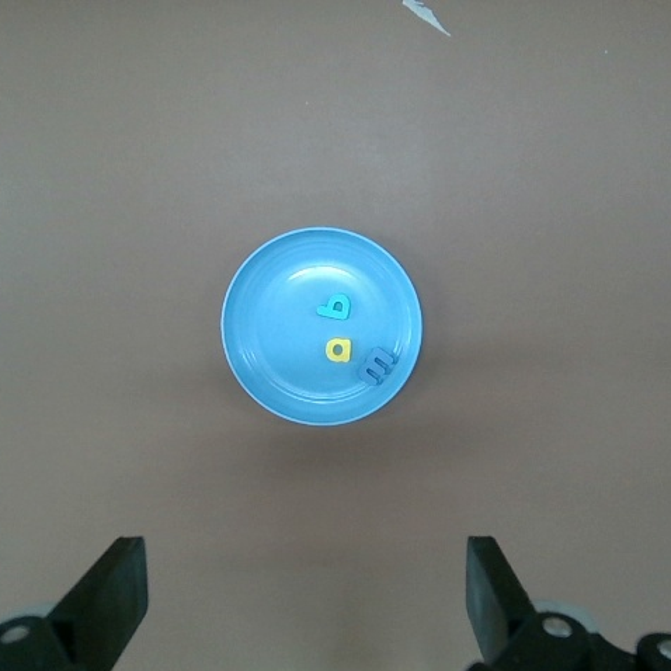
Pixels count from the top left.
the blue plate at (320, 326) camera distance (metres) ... 0.55
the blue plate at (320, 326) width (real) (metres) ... 0.20
